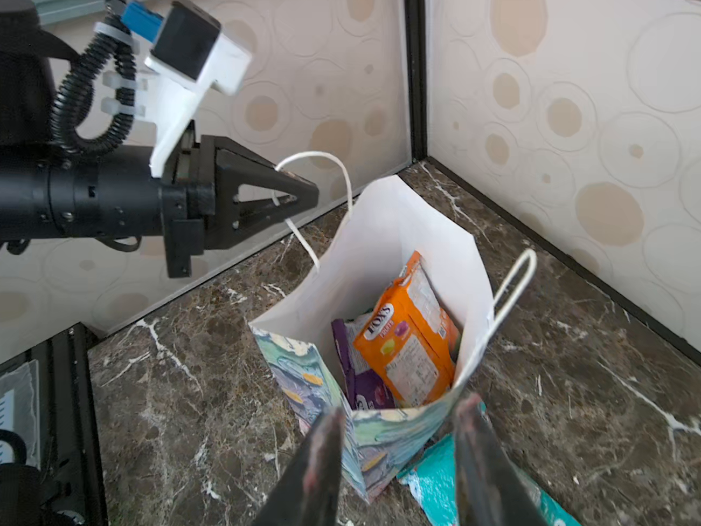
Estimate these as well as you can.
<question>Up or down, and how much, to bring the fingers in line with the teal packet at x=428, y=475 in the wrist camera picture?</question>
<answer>down: 33.0 cm</answer>
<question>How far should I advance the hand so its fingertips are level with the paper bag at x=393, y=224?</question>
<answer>roughly 31.0 cm</answer>
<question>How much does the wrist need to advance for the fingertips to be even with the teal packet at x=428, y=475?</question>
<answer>roughly 17.9 cm</answer>
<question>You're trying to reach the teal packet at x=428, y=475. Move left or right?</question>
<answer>right</answer>
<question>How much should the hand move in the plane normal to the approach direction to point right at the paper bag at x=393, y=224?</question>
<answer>left: 0.7 cm, then down: 10.5 cm</answer>
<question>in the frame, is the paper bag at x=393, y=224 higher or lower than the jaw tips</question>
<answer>higher</answer>
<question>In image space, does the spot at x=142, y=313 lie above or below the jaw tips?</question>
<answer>above</answer>
